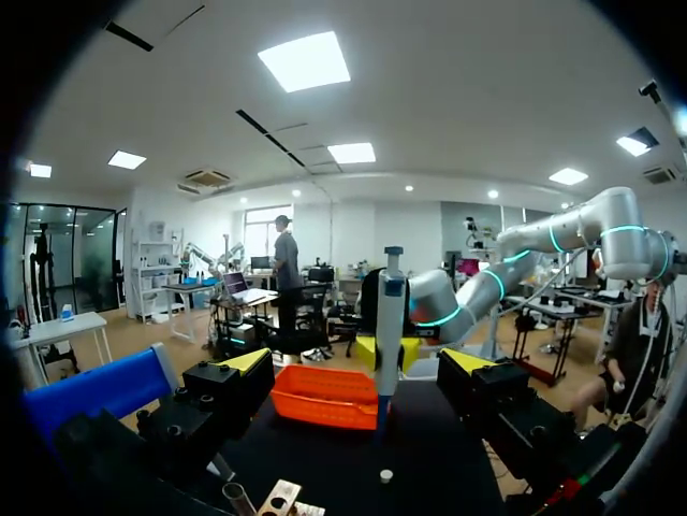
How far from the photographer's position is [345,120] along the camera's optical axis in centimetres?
212.8

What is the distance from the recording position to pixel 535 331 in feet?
9.514

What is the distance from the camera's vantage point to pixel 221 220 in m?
5.210

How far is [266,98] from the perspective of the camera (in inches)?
61.58

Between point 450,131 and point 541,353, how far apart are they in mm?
3047

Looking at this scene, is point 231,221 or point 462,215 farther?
point 231,221

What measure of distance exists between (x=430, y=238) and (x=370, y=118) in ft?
11.596

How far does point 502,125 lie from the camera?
176.1cm

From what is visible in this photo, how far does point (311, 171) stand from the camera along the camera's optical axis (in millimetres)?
3671

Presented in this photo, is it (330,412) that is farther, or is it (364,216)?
(364,216)

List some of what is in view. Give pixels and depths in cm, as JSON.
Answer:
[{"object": "pipette", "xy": [390, 321], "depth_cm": 19.2}, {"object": "orange bin", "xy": [327, 395], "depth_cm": 58.0}]

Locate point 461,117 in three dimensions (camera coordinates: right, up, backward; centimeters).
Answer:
(113.5, 161.2, -183.8)

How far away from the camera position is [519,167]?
2665 millimetres

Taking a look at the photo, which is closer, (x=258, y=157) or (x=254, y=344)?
(x=254, y=344)

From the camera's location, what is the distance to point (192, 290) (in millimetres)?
2432

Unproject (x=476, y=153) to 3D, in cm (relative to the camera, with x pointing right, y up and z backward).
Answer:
(172.6, 164.6, -260.0)

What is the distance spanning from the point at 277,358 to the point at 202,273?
207.2 centimetres

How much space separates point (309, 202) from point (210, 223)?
260.0 centimetres
